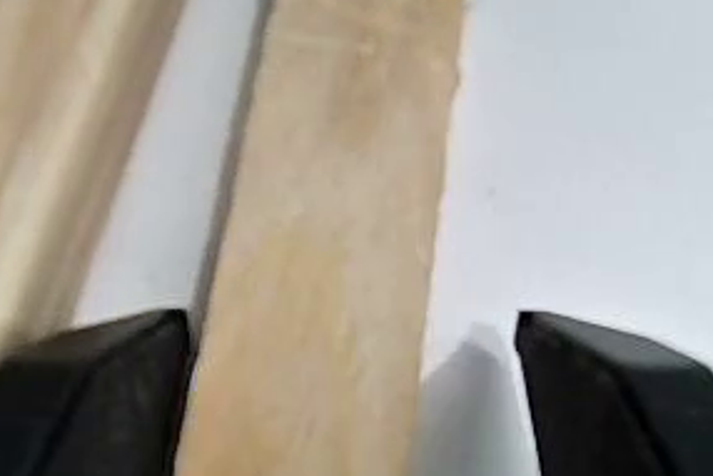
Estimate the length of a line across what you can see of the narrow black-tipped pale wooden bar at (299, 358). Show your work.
Physical size ~ 2.6 cm
Endpoints: (202, 347), (417, 373)
Apparent size = sqrt((417 - 202)**2 + (373 - 347)**2) = 217 px
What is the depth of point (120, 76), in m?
0.110
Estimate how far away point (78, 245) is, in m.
0.107
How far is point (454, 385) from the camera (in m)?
0.109
